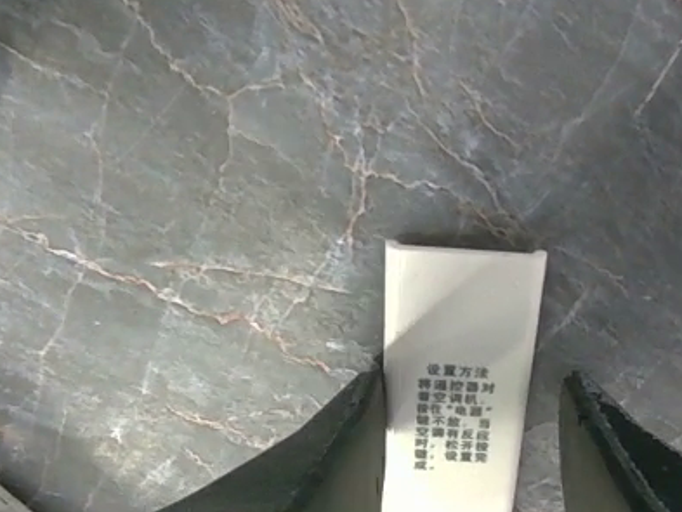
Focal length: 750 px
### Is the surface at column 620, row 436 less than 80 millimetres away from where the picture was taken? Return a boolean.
False

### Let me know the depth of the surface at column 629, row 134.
Approx. 123 millimetres.

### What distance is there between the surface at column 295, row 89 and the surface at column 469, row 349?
Approx. 57 millimetres.

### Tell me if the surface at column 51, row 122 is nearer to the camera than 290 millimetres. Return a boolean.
True

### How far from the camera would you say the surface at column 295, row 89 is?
Approx. 129 millimetres.

